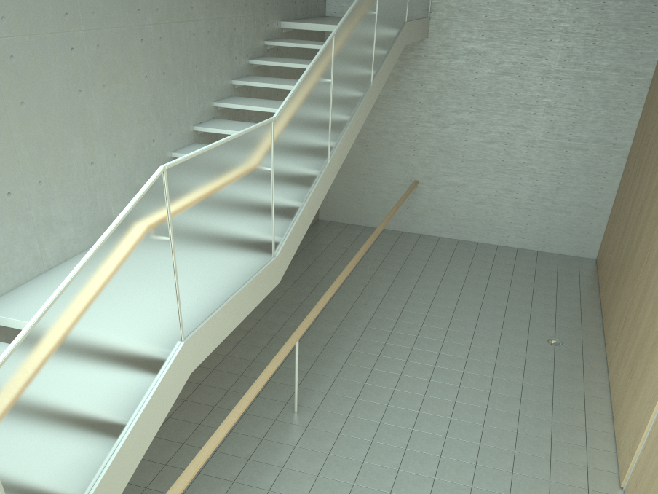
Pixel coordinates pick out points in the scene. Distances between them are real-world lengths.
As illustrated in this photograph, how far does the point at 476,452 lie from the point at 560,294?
13.7ft

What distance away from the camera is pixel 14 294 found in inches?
176

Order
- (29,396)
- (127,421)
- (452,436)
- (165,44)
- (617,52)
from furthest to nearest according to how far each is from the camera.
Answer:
(617,52), (165,44), (452,436), (127,421), (29,396)

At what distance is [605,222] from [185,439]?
7626 mm

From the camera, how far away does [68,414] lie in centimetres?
278

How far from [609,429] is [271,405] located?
336cm

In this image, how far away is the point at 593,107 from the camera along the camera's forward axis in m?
9.81

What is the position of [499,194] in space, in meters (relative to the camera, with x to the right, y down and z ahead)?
(2.71, -0.78, 10.53)

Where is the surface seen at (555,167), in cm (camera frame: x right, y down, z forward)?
(344, -113, 1017)

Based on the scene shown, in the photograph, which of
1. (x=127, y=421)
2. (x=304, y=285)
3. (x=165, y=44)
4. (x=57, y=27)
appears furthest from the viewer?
(x=304, y=285)

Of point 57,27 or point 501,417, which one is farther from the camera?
point 501,417

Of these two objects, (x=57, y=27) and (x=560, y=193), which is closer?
(x=57, y=27)

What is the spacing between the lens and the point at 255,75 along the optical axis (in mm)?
8316

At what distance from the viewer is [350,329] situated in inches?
301

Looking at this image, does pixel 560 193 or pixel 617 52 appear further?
pixel 560 193

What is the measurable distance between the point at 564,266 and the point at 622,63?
9.00 ft

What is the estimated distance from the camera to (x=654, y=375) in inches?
198

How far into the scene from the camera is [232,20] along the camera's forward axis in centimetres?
761

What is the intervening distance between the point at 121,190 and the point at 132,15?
1.35 metres

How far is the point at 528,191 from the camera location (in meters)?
10.4

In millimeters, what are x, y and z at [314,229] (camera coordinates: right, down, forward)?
(-256, -256, 11072)

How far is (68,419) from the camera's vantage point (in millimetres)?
2779

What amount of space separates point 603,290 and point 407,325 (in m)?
3.03
